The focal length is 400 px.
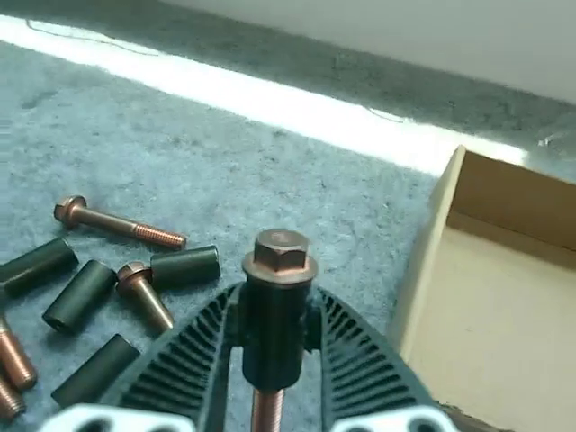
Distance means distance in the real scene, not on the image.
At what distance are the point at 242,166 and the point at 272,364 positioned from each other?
19.1cm

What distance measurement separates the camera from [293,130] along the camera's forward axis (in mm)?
322

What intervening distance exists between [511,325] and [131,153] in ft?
0.860

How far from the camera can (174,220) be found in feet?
0.815

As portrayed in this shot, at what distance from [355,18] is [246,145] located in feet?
0.674

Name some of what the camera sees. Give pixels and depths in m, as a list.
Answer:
- bolt (279,254): 0.105 m
- sleeve (272,332): 0.112 m

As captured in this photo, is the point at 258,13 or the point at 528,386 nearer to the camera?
the point at 528,386

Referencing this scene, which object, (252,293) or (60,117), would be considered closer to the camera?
(252,293)

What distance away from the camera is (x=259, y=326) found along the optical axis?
112 mm

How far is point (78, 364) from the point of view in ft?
0.616

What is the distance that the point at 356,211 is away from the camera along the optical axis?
26.8 cm

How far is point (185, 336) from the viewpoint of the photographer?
96 millimetres

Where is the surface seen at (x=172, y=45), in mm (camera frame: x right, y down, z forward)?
(-123, -167, 398)

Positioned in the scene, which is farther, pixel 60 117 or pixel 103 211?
pixel 60 117

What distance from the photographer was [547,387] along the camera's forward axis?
0.656ft

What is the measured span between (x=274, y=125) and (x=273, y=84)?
6.4 centimetres

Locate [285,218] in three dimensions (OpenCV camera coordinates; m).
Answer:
(-0.008, 0.001, 0.258)

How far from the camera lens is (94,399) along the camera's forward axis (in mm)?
169
